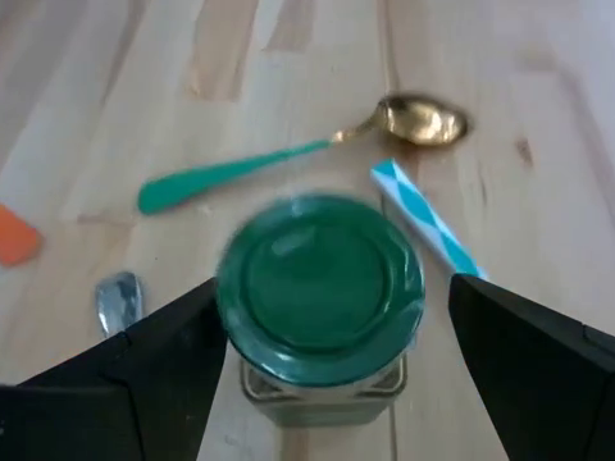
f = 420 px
**Question:** In the picture, does the green handle seen at (174, 187) sit to the left or to the right of the jaws of the gripper?
**Answer:** left

**Question:** Quick one: is the gripper right or left of the orange-handled spoon seen at (14, 238) in the frame?
**Answer:** right

**Question:** From the camera's view, compared with the green handle seen at (174, 187), is the green-lidded jar seen at (319, 296) right or left?
**Answer:** right

**Question:** i need to know: does the orange-handled spoon seen at (14, 238) go farther from the camera or closer to the camera when it's moved to the green-lidded jar seen at (319, 296)?
**Answer:** closer

**Question:** For reaching the green-lidded jar seen at (319, 296), does the green handle seen at (174, 187) go up or down in the picture?
**Answer:** down

**Question:** camera-relative depth of the green-lidded jar seen at (319, 296) versus the green handle seen at (174, 187): closer or farther?
**Answer:** closer

